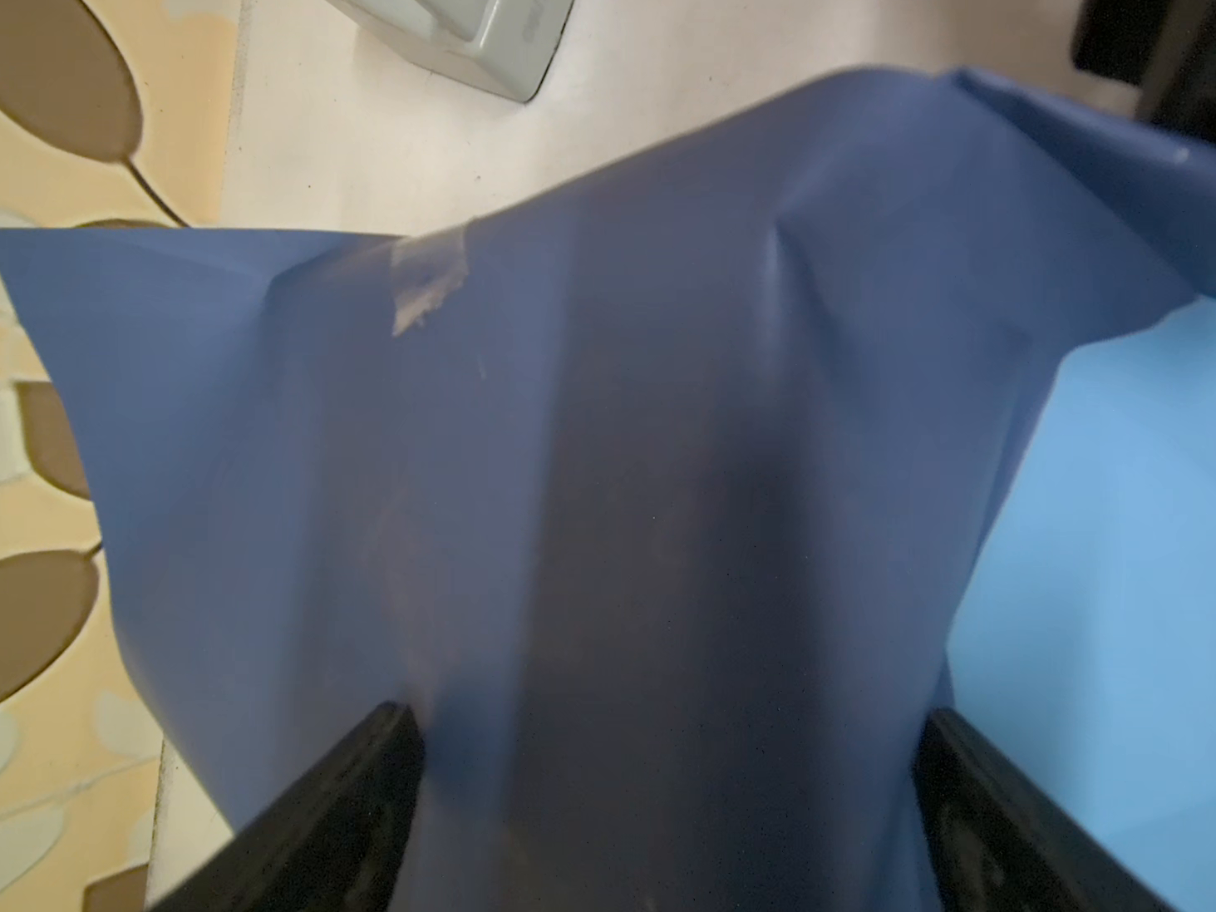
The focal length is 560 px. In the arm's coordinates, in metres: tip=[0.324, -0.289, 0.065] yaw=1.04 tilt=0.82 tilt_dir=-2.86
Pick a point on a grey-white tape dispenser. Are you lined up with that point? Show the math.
Grey-white tape dispenser: pixel (463, 7)
Going straight down, the gripper lands at: (800, 662)
Gap right in the image ≈ -0.090 m
Gap up in the image ≈ 0.177 m
Image right, in the arm's axes = (cos(yaw), sin(yaw)) = (cos(1.04), sin(1.04)) = (0.506, 0.862)
Image up, in the arm's axes = (-sin(yaw), cos(yaw)) = (-0.862, 0.506)
Move = gap right · image right + gap up · image up = -0.090 · (0.506, 0.862) + 0.177 · (-0.862, 0.506) = (-0.198, 0.012) m
New position = tip + move = (0.324, -0.289) + (-0.198, 0.012) = (0.126, -0.277) m
Distance to move = √((-0.198)² + 0.012²) = 0.198 m
Lined up (within 0.02 m)? 0.198 ≥ 0.02, so no
